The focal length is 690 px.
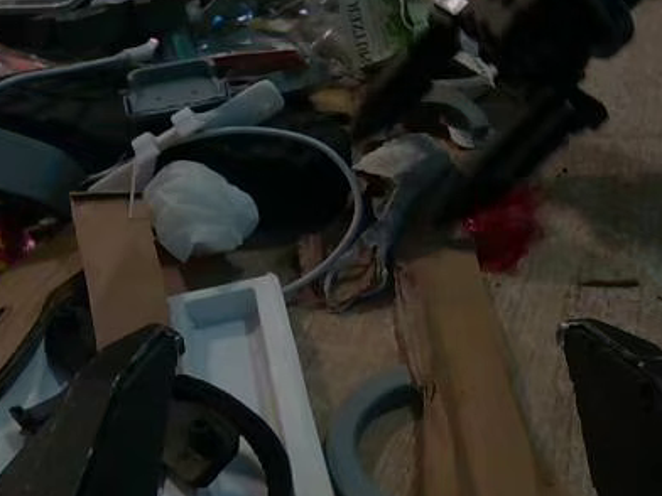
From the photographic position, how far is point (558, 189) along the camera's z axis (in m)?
0.346

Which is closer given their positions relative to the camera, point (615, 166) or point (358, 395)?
point (358, 395)

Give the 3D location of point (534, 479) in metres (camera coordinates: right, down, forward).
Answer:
(0.060, 0.068, 0.203)

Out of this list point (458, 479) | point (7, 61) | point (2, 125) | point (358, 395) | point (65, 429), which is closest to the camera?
point (65, 429)

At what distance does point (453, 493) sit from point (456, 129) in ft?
0.779

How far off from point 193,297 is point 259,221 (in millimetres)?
60

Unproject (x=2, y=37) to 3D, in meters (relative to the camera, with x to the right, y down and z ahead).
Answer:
(-0.253, -0.163, 0.527)

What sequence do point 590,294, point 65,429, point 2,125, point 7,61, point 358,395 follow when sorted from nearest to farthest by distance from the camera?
point 65,429
point 358,395
point 590,294
point 2,125
point 7,61

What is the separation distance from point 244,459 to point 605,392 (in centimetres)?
14.6

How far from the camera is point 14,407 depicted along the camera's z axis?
220 mm

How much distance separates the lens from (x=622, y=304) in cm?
27.8

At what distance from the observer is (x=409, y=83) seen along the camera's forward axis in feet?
1.076

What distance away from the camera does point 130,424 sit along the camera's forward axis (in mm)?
86

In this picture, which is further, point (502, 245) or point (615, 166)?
point (615, 166)

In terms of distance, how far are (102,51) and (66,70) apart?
4.1cm

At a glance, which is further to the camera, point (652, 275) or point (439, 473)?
point (652, 275)

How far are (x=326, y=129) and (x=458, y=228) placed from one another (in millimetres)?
80

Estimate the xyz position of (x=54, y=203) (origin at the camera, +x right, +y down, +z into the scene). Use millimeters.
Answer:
(-125, -20, 309)

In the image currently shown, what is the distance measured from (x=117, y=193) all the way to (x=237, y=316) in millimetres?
72

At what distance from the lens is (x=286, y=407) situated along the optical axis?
0.224 meters

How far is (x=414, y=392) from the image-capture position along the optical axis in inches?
9.55

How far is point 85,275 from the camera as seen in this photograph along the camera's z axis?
0.911 ft

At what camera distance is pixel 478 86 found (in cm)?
41.1
